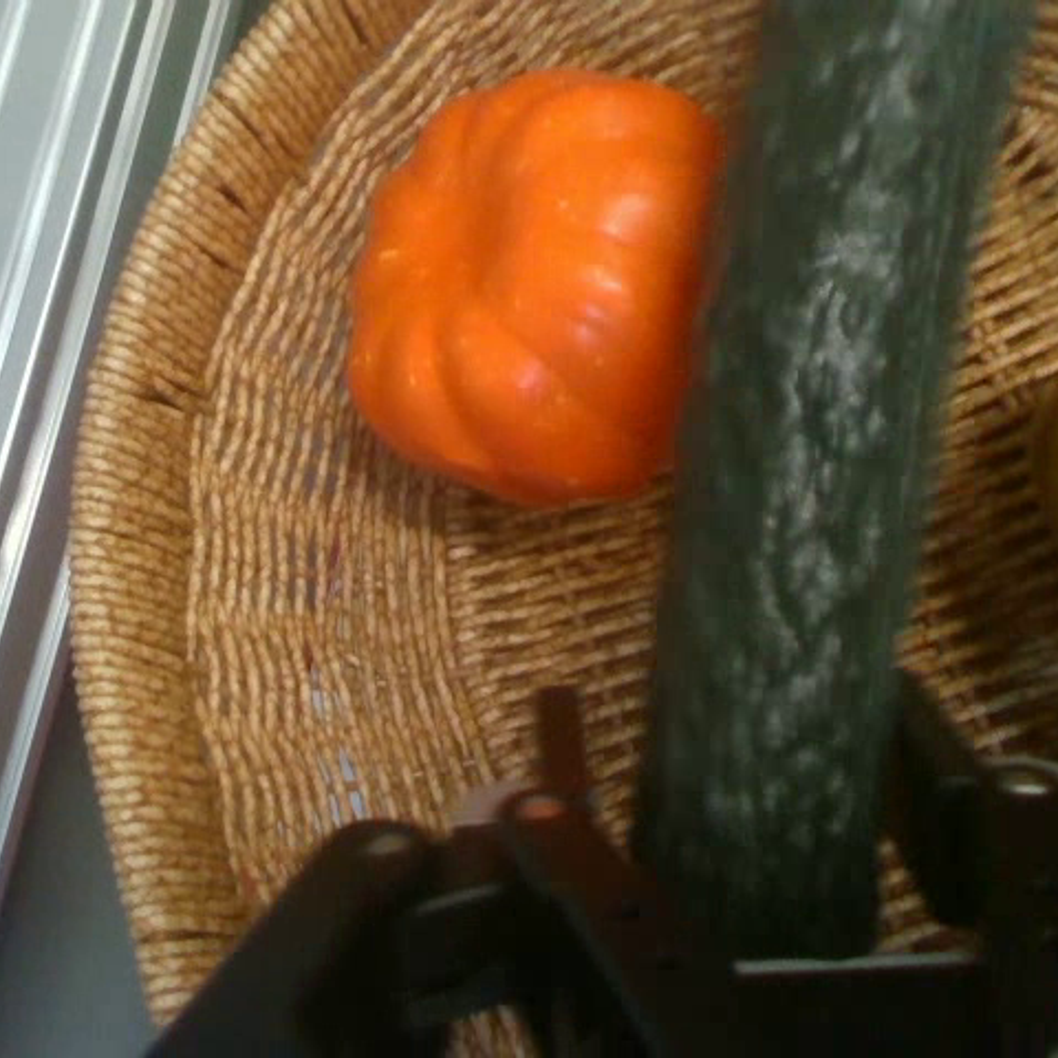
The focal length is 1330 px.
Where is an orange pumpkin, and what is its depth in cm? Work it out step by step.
Position in the image: (536, 274)
Edges: (488, 492), (569, 70)
Size in pixels = √((569 - 488)² + (492 - 70)²) = 430 px
Physical size ≈ 7.2 cm
Depth = focal length × physical size / size in pixels = 1330 × 7.2 / 430 = 22.3 cm
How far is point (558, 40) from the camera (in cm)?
26.5
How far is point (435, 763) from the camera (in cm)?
25.8
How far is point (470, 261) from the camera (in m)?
0.219
